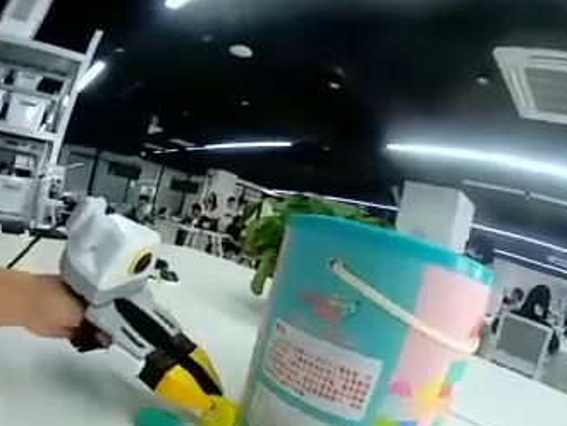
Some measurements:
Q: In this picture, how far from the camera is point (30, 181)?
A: 1.96 m
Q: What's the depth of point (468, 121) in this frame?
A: 3.36 m
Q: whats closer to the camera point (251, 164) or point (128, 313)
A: point (128, 313)
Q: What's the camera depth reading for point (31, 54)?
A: 1.82 m
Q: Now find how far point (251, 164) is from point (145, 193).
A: 1.99 m
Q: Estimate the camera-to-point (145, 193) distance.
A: 6.19 m
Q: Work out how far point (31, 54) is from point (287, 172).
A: 4.69 m
